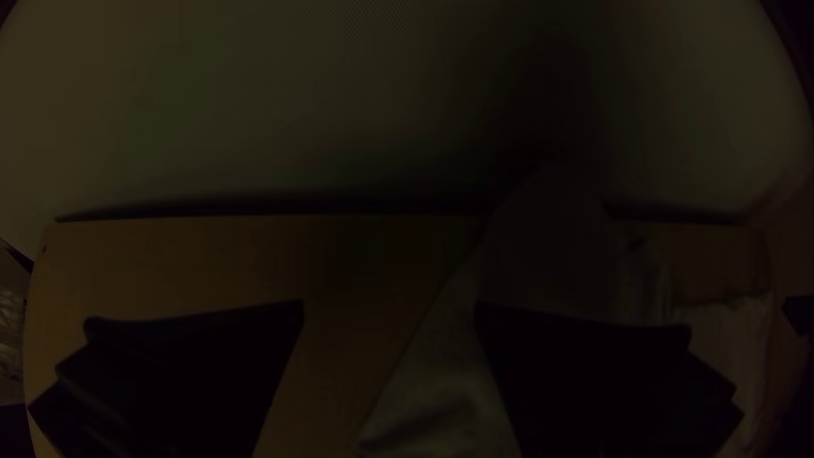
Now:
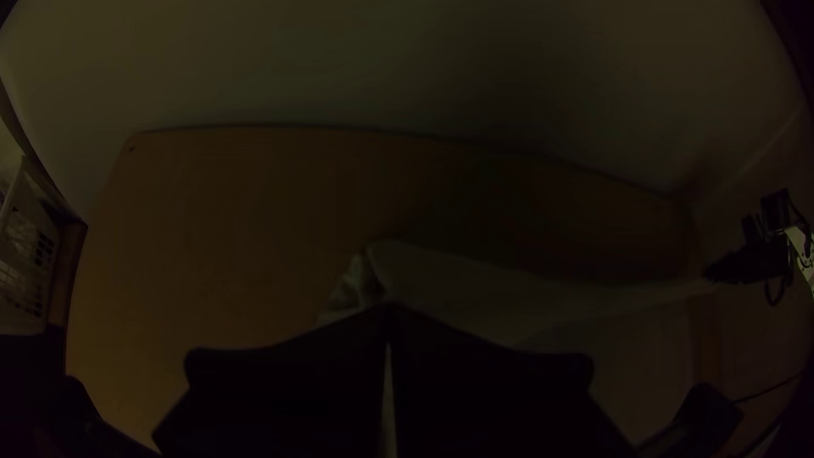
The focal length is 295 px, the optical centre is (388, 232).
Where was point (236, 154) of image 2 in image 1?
[138, 269]
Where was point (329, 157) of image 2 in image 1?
[287, 279]
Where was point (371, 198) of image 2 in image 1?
[384, 388]
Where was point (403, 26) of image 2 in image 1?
out of view
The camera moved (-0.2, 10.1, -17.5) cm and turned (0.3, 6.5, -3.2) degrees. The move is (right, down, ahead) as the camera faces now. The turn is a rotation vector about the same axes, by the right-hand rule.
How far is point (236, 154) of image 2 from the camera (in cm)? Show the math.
Match in image 1: (138, 269)
Lens distortion: too large to triangulate
Depth ≈ 28.8 cm
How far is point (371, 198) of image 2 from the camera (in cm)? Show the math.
Match in image 1: (384, 388)
Lens distortion: too large to triangulate
Depth ≈ 28.9 cm
